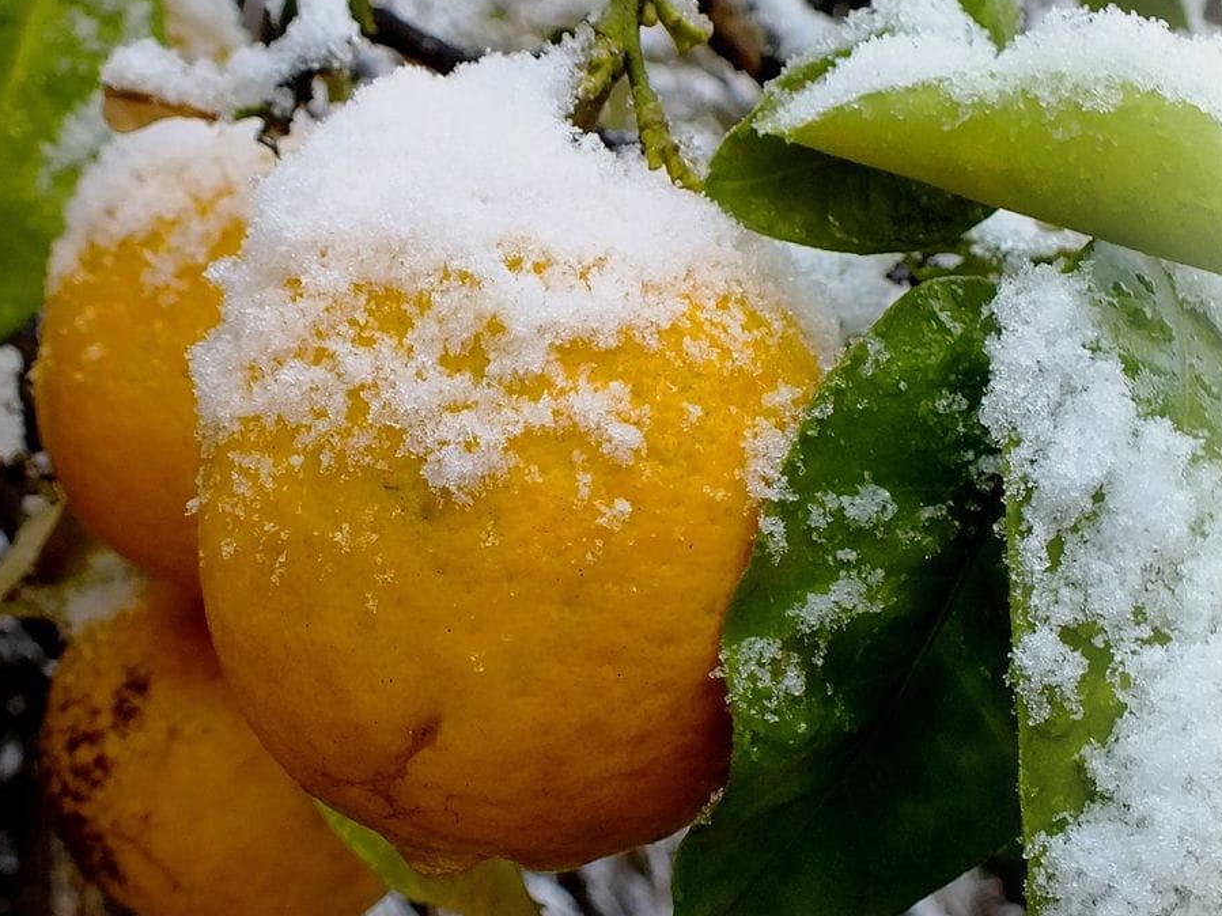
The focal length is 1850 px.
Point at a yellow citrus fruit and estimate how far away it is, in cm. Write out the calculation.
Position in the image: (485, 480)
Opposite edges: (485, 63), (499, 852)
Apparent span = √((499 − 485)² + (852 − 63)²) = 789 px
Actual span ≈ 8.8 cm
Depth = focal length × actual span / apparent span = 1850 × 8.8 / 789 = 20.6 cm
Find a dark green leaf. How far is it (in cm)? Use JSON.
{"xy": [858, 674], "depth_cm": 20.9}
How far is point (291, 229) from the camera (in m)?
0.220
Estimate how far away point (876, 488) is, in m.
0.202
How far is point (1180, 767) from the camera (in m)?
0.184
